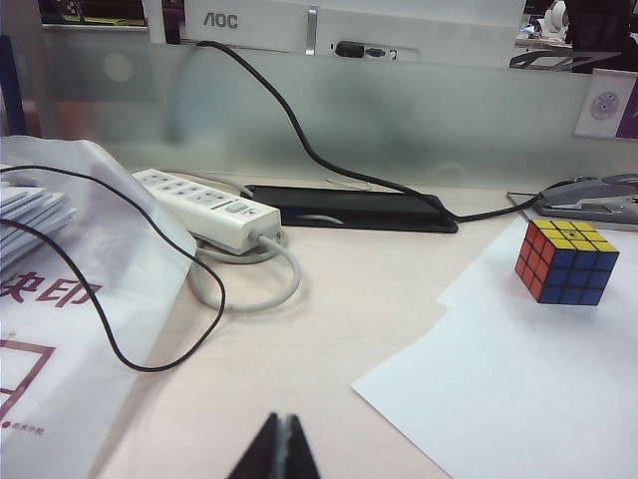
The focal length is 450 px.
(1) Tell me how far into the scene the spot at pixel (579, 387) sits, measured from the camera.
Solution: 32.5 centimetres
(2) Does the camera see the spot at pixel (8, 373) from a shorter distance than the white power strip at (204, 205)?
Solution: yes
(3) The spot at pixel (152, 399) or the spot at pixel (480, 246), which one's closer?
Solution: the spot at pixel (152, 399)
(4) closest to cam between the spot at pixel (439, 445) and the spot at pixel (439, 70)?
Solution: the spot at pixel (439, 445)
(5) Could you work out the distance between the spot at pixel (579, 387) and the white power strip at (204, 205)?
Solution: 35.3 centimetres
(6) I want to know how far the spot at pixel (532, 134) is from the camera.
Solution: 62.4 centimetres
